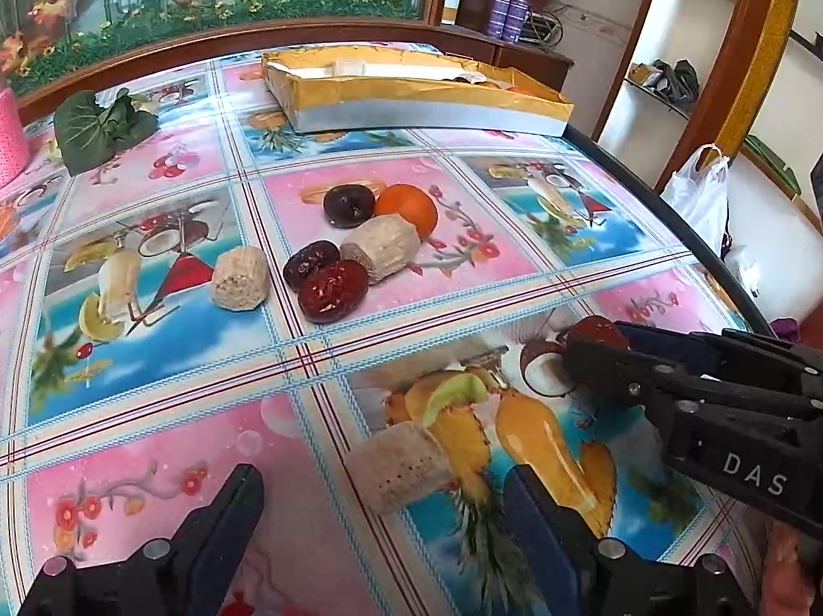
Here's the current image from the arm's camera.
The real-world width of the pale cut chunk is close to 2.8 centimeters.
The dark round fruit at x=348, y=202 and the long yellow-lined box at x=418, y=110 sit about 15.9 centimeters from each other.
